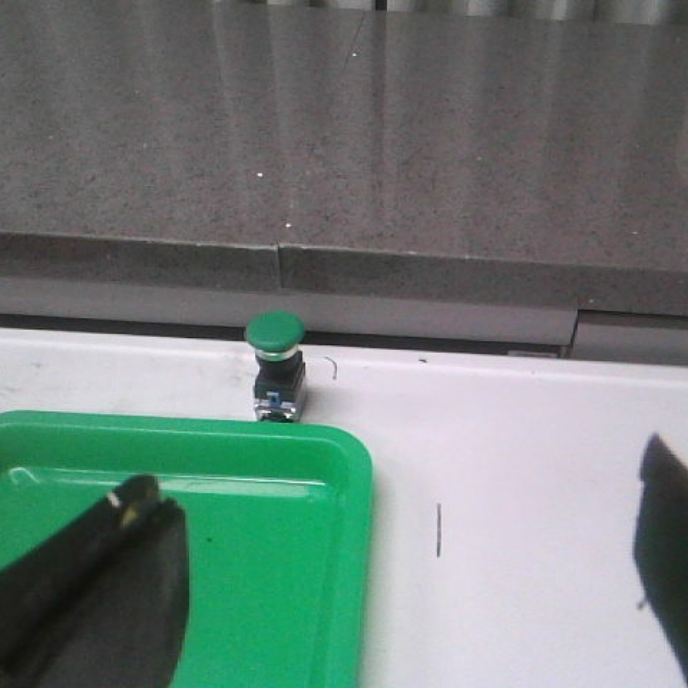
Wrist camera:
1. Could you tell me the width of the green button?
0.038 metres
